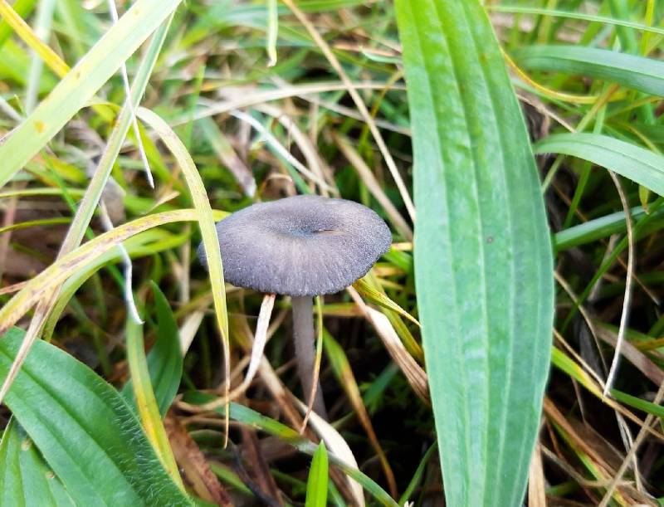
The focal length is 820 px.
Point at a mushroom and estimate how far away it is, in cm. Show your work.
Location: (301, 258)
Endpoints: (306, 195), (314, 411)
Apparent size = √((314 − 306)² + (411 − 195)²) = 216 px
Physical size ≈ 3.1 cm
Distance = focal length × physical size / apparent size = 820 × 3.1 / 216 = 11.8 cm
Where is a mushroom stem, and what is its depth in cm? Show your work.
Location: (306, 348)
Endpoints: (300, 297), (321, 416)
Apparent size = √((321 − 300)² + (416 − 297)²) = 121 px
Physical size ≈ 2.0 cm
Distance = focal length × physical size / apparent size = 820 × 2.0 / 121 = 13.6 cm
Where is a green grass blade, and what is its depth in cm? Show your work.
Location: (148, 399)
Endpoints: (128, 319), (183, 489)
Apparent size = √((183 − 128)² + (489 − 319)²) = 179 px
Physical size ≈ 2.6 cm
Distance = focal length × physical size / apparent size = 820 × 2.6 / 179 = 11.9 cm
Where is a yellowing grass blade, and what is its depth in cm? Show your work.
Location: (204, 230)
Endpoints: (149, 110), (227, 436)
Apparent size = √((227 − 149)² + (436 − 110)²) = 335 px
Physical size ≈ 4.7 cm
Distance = focal length × physical size / apparent size = 820 × 4.7 / 335 = 11.5 cm
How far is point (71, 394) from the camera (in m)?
0.110
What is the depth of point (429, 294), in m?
0.112
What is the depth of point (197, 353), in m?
0.153
